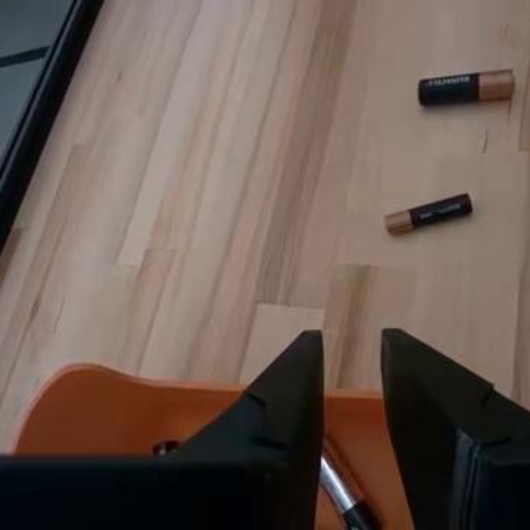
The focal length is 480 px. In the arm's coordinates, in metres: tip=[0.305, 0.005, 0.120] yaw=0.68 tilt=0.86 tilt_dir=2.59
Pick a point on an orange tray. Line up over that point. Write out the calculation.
Orange tray: pixel (93, 412)
Where the gripper would land: (425, 424)
Error right in the image ≈ -0.141 m
Error up in the image ≈ 0.005 m
Image right, in the arm's axes = (cos(yaw), sin(yaw)) = (cos(0.68), sin(0.68)) = (0.778, 0.629)
Image up, in the arm's axes = (-sin(yaw), cos(yaw)) = (-0.629, 0.778)
Move = error right * image right + error up * image up = -0.141 * (0.778, 0.629) + 0.005 * (-0.629, 0.778) = (-0.113, -0.085) m
Goal = tip + move = (0.305, 0.005) + (-0.113, -0.085) = (0.192, -0.080) m
Length of the move = sqrt((-0.113)^2 + (-0.085)^2) = 0.141 m
Lined up already (within 0.02 m)? 0.141 >= 0.02, so no
